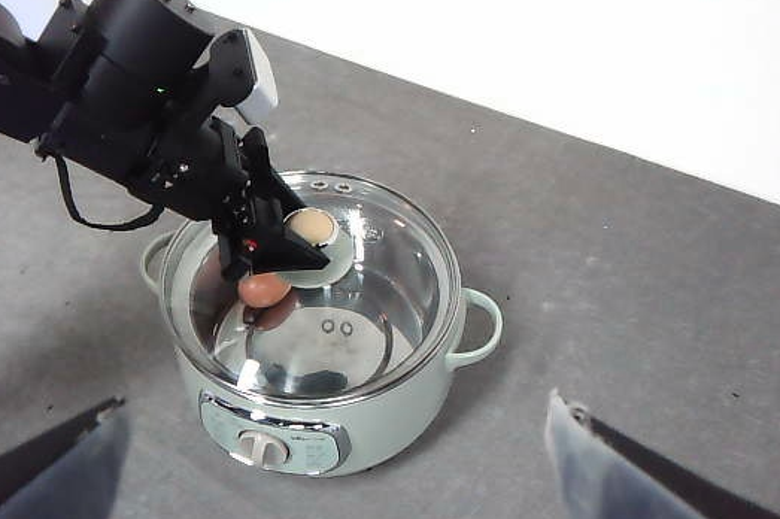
Relative to the gripper, how far over to the left or right is the pot seen at x=325, y=398? Tell me briefly.
=> About 1.8 centimetres to the left.
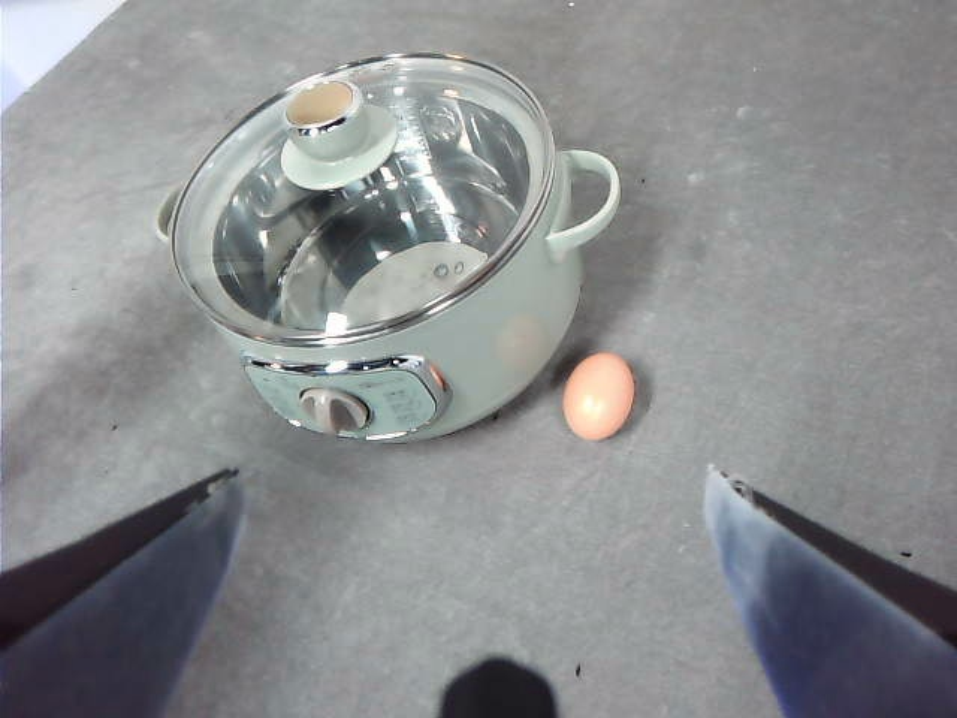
Relative to the gripper, how far over to the left or right is the lid seen at x=377, y=190? Tell me briefly.
=> About 8.2 centimetres to the left.
